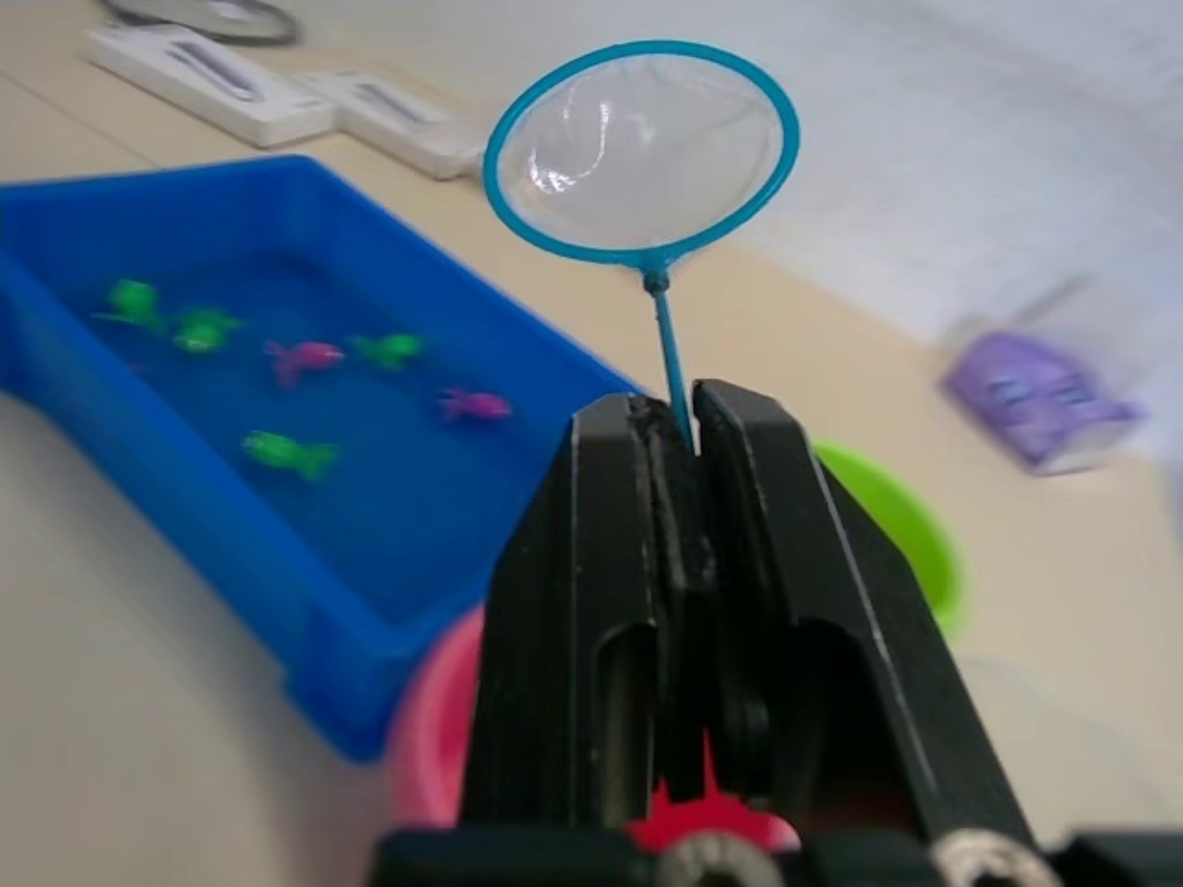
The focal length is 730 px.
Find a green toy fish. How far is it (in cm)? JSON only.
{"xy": [389, 352], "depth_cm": 39.7}
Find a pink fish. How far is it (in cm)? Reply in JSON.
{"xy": [309, 355], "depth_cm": 37.8}
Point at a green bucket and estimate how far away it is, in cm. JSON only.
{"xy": [906, 518], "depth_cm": 38.6}
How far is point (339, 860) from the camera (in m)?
0.223
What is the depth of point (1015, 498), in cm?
54.4
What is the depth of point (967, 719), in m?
0.062
